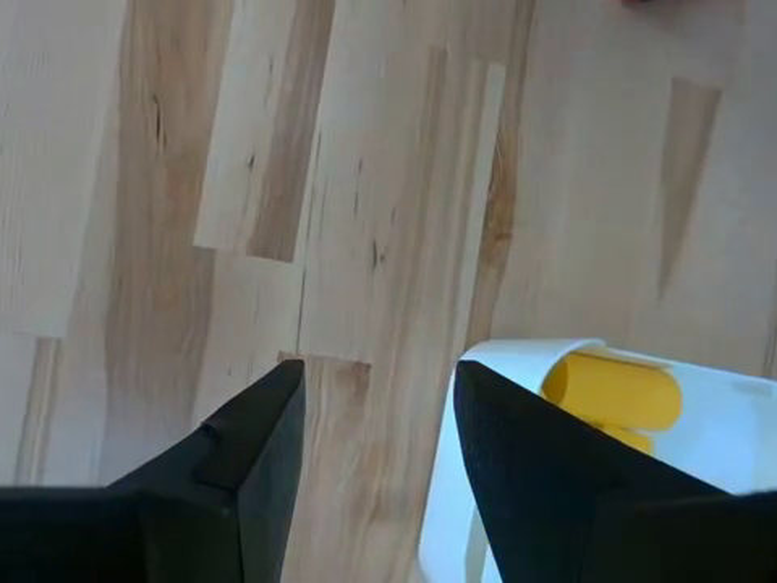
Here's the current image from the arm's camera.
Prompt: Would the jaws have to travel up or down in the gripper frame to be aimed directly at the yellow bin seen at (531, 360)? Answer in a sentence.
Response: The gripper should go down.

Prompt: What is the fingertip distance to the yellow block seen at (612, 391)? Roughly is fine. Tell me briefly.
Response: 0.17 m, roughly.

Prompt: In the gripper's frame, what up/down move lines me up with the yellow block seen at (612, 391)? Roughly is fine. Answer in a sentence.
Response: Shift 0.06 m down.

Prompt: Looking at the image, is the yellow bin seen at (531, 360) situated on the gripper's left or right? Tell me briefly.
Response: Right, I think.

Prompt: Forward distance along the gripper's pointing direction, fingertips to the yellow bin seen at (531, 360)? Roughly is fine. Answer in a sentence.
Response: I'd say 0.07 m.

